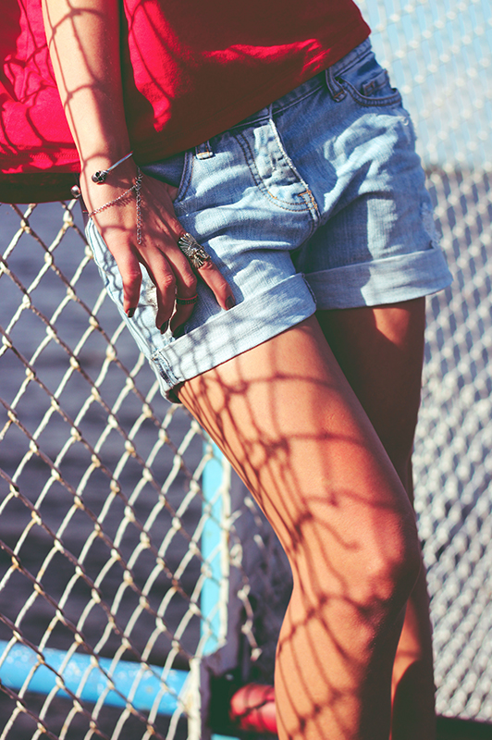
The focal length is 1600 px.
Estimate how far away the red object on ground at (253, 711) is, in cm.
228.7
